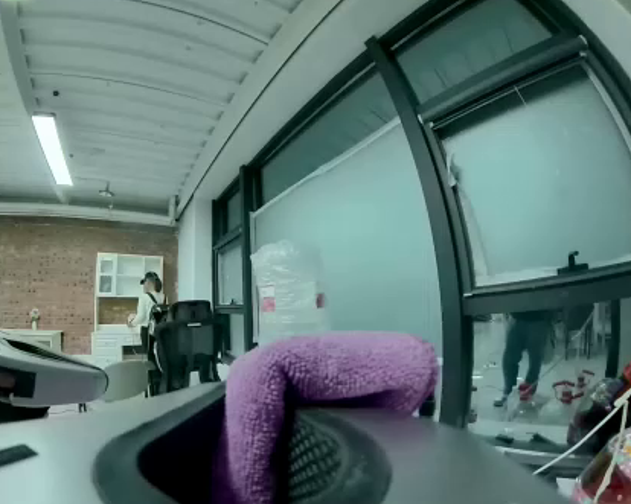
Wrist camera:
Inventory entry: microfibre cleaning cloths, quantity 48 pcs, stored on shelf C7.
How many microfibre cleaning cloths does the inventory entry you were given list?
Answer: 48 pcs
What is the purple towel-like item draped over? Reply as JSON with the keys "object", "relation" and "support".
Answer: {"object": "purple cloth", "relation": "on", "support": "dark part with a mesh-like grille"}
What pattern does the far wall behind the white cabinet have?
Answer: Reddish-brown brickwork
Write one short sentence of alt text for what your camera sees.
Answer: A purple cloth hangs in the foreground of a room with large dark-framed windows, while a person in a cap stands in the background.
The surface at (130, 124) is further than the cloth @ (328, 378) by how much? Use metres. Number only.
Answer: 1.54
